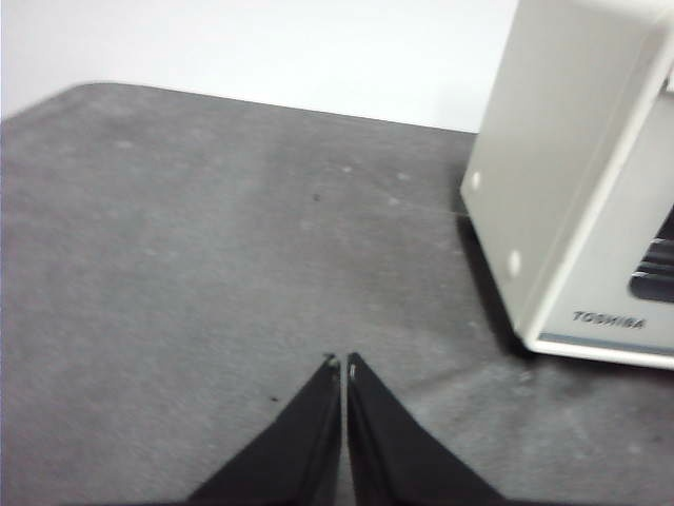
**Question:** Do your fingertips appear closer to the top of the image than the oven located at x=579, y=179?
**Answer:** No.

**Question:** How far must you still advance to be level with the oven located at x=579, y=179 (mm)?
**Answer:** Looks like 127 millimetres.

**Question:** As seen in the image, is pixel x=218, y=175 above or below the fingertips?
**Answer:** In the image, pixel x=218, y=175 is above the fingertips.

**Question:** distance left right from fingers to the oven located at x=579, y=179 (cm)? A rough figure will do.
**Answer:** Around 11 centimetres to the right.

